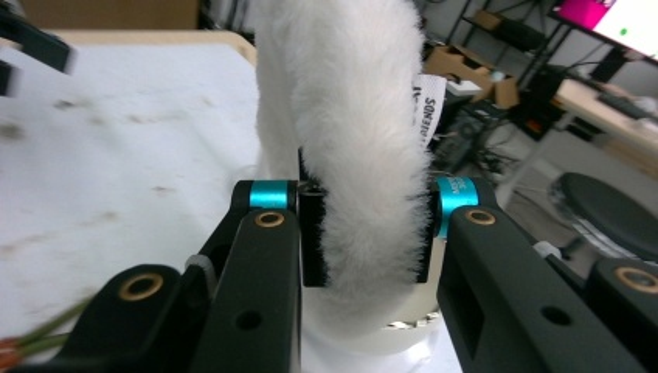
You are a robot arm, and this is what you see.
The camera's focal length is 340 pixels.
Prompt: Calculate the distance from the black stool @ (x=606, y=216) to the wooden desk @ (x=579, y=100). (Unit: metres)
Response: Around 0.513 m.

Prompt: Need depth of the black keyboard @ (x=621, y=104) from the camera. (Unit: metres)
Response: Around 1.165 m.

